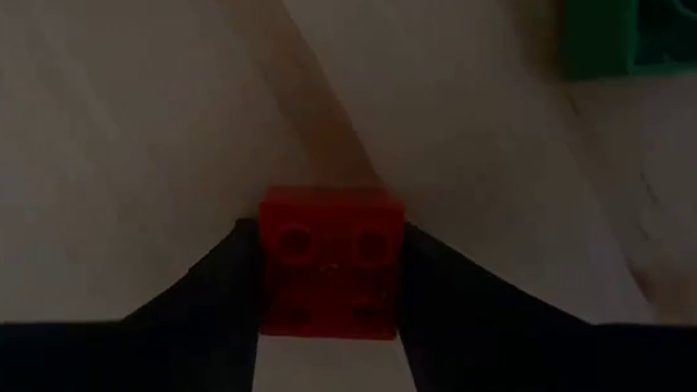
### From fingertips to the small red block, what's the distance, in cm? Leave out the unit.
2.4

